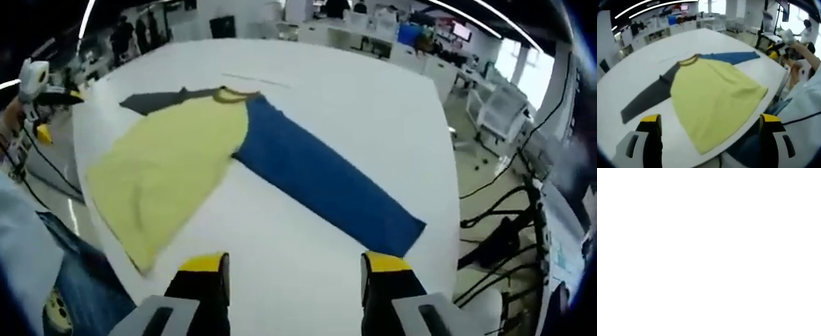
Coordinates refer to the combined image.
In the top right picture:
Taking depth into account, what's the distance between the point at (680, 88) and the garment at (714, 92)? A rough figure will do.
Around 141 mm.
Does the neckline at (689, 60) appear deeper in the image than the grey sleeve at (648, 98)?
Yes.
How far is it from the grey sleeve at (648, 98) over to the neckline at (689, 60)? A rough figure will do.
Somewhere around 306 mm.
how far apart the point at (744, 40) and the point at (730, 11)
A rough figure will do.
Estimated: 1947 mm.
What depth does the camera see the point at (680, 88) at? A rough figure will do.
The point at (680, 88) sits about 332 mm away.
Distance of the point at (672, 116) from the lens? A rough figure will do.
256 mm or so.
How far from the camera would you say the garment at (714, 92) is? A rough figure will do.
I'd estimate 321 mm.
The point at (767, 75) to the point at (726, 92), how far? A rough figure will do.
I'd say 275 mm.
